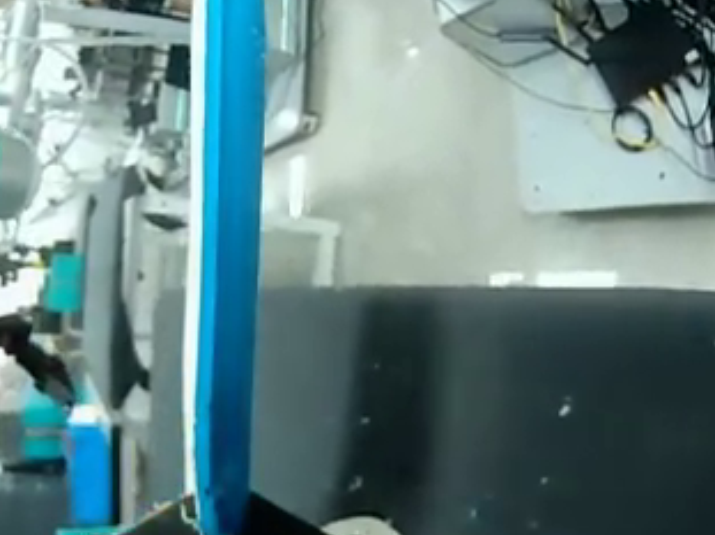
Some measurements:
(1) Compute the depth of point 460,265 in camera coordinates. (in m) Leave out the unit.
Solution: 1.22
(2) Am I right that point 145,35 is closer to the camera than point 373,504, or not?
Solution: no
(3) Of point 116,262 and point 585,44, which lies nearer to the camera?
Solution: point 585,44
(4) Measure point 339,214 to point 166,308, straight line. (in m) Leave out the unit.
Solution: 1.09
